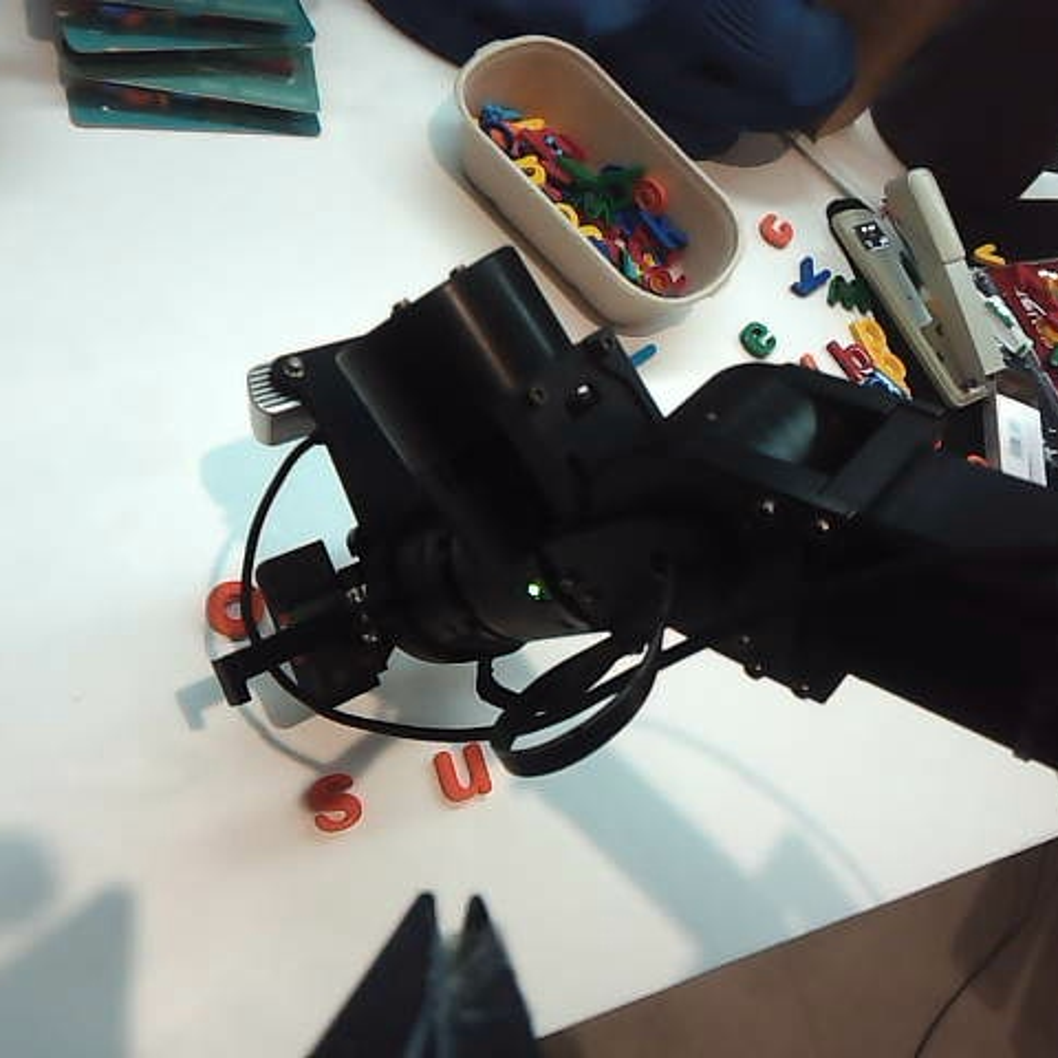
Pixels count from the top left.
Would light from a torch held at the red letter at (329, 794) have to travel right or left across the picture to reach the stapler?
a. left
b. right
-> b
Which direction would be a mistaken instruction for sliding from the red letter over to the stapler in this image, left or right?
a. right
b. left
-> b
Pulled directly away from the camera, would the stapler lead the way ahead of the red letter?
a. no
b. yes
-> b
